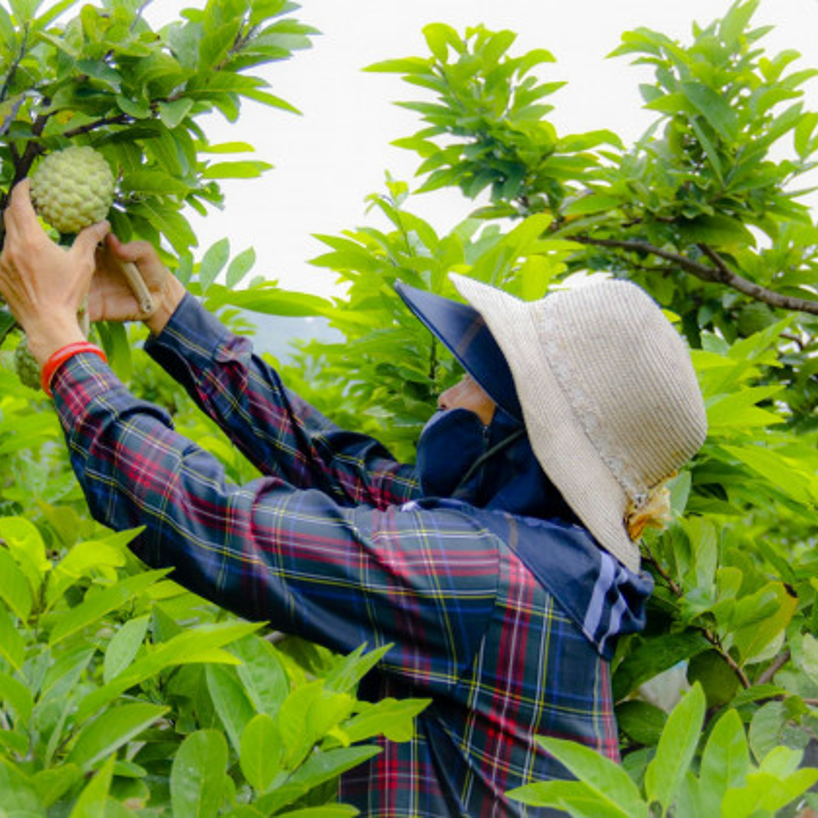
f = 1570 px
I'd like the real length of the hat brim at pixel (554, 419), please.
Answer:
about 1.1 ft
What distance separates the white straw hat from the camera?
Answer:
about 5.4 ft
How far from the camera would you say the hat brim at pixel (554, 419) is?
Answer:
about 5.4 ft
